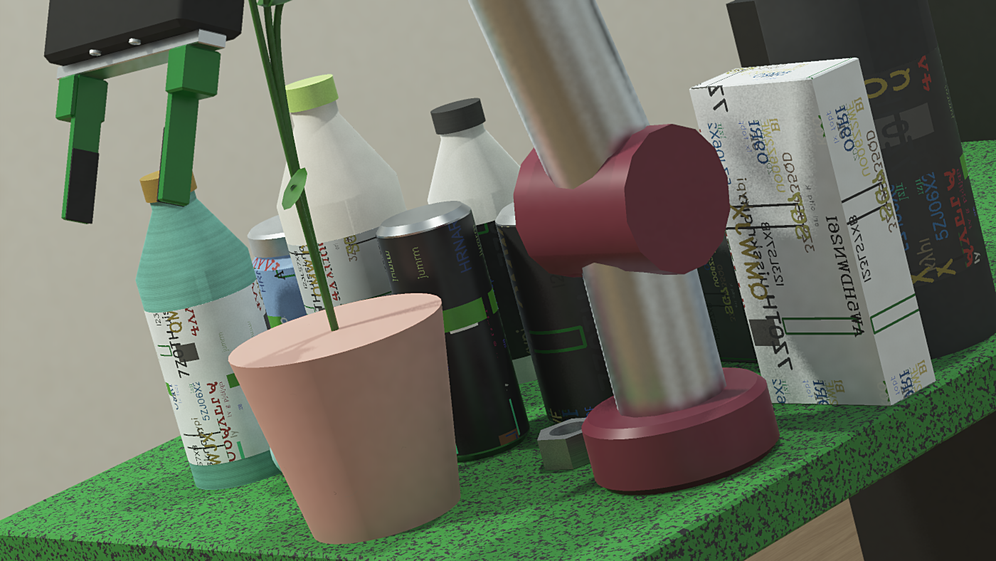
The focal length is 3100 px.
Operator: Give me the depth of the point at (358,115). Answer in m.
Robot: 4.82 m
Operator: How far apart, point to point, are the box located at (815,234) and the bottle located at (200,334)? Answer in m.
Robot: 0.37 m
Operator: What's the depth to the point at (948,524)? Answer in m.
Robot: 2.28 m
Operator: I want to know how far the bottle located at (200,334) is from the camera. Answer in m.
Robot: 1.73 m
